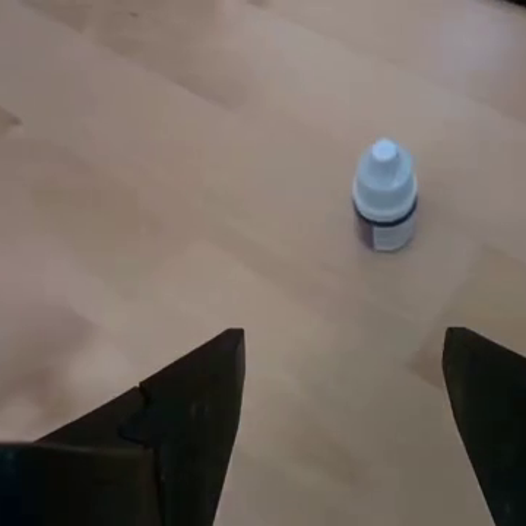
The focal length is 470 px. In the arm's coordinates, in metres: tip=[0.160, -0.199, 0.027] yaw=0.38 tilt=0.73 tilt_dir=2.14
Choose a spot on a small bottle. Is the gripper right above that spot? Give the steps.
Small bottle: pixel (385, 180)
Going straight down, the gripper lands at: (362, 375)
Error right in the picture ~ 0.010 m
Error up in the picture ~ 0.043 m
Picture right, in the arm's axes = (cos(yaw), sin(yaw)) = (cos(0.38), sin(0.38)) = (0.929, 0.371)
Picture up, in the arm's axes = (-sin(yaw), cos(yaw)) = (-0.371, 0.929)
Move = error right * picture right + error up * picture up = 0.010 * (0.929, 0.371) + 0.043 * (-0.371, 0.929) = (-0.007, 0.044) m
Goal = tip + move = (0.160, -0.199) + (-0.007, 0.044) = (0.153, -0.155) m
Distance to move = sqrt((-0.007)**2 + 0.044**2) = 0.045 m
Lined up (within 0.02 m)? 0.045 >= 0.02, so no
